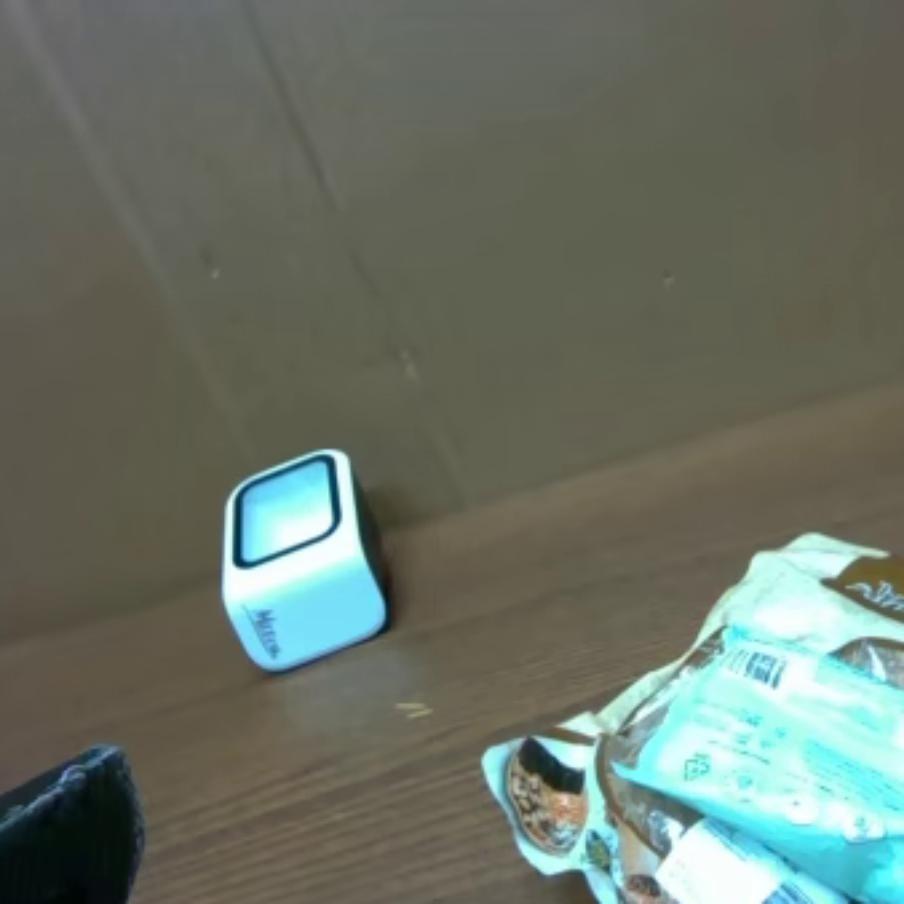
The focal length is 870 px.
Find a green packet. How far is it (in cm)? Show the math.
Pixel: (833, 760)
Edge pixels: (803, 867), (876, 681)
Size in the image = √((876 - 803)² + (867 - 681)²) = 200 px
True size ≈ 6.7 cm
Distance from the camera = focal length × true size / size in the image = 870 × 6.7 / 200 = 29.1 cm
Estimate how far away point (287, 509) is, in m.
0.552
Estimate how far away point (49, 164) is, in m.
0.572
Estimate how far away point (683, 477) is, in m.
0.577
